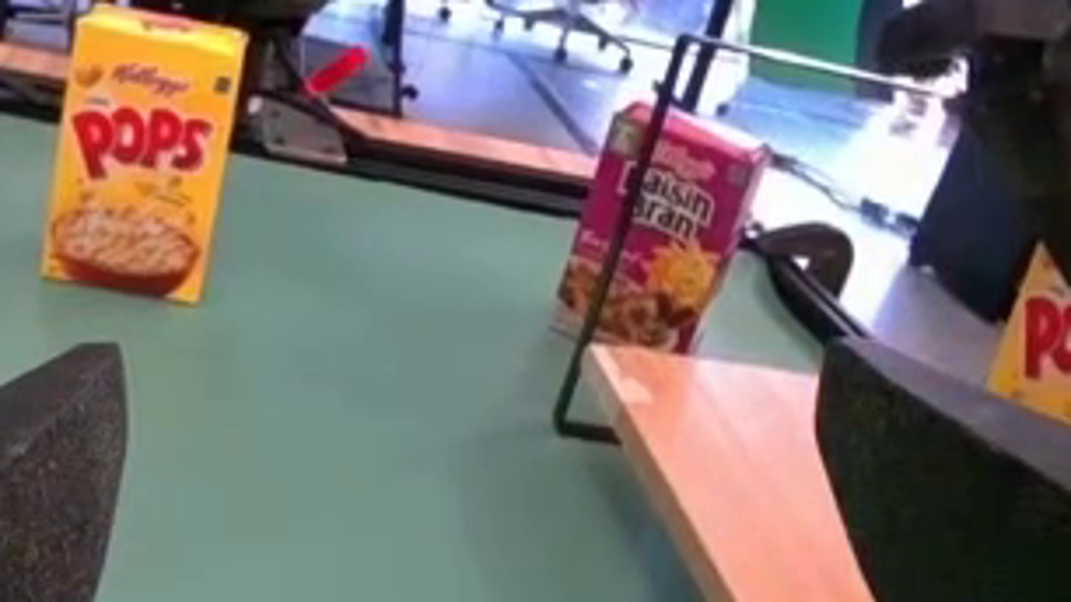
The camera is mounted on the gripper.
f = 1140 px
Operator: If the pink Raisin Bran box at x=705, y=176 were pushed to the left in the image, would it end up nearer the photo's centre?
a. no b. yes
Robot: b.
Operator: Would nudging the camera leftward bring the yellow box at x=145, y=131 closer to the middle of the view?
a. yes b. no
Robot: a.
